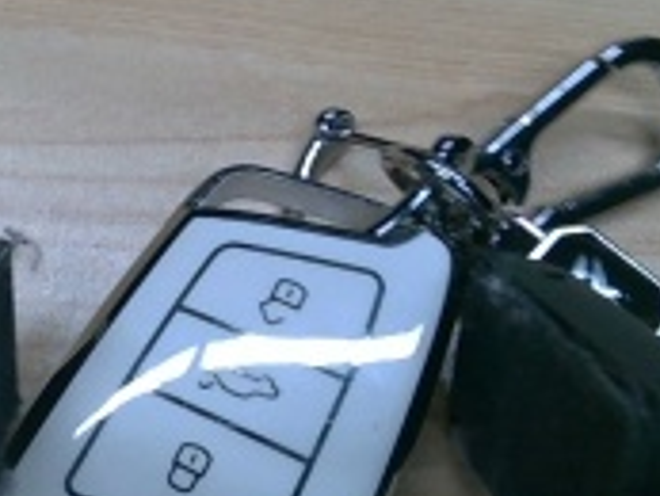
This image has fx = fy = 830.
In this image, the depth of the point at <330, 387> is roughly 0.091 m.
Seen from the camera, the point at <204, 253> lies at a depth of 0.096 m.
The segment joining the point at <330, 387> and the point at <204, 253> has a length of 0.021 m.
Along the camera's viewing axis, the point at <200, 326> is 0.093 m out.
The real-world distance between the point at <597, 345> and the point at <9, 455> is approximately 0.055 m.
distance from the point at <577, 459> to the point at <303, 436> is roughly 0.027 m
